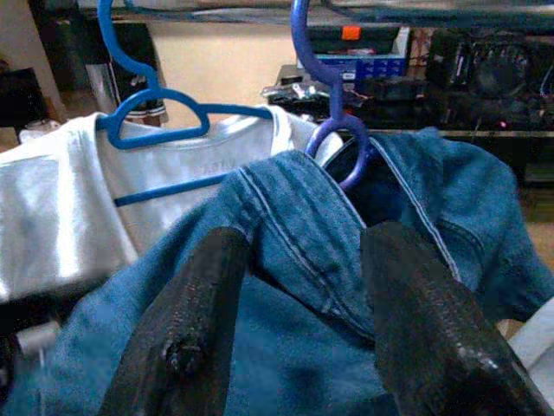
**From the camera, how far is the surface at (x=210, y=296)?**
7 cm

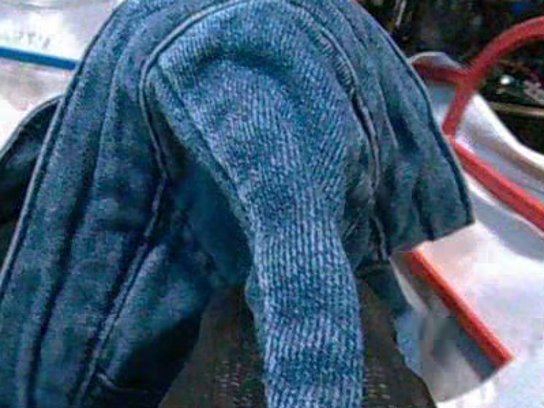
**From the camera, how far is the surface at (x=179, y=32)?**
10 cm

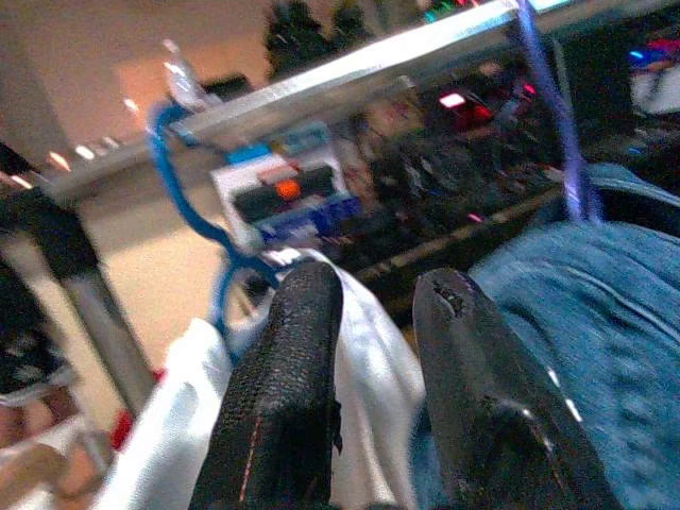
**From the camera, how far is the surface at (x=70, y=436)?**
107 cm

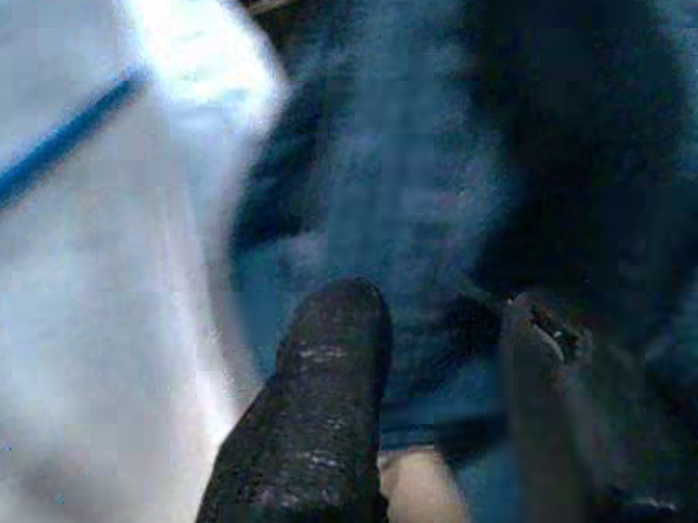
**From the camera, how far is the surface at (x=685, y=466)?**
6 cm

